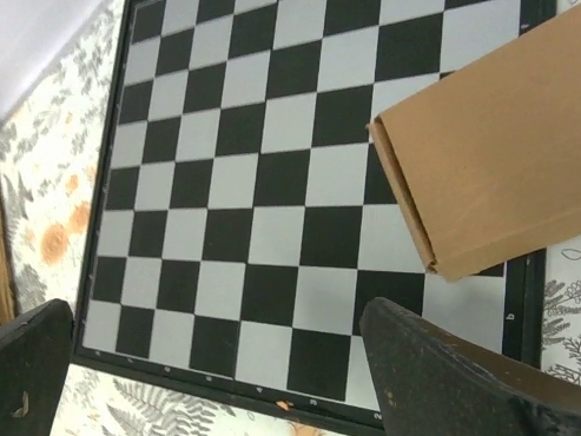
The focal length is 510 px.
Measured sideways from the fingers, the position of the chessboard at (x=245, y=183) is 0.7 inches to the right.
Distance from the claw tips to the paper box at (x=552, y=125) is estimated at 6.5 inches.
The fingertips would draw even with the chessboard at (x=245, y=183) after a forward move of 6.3 inches.
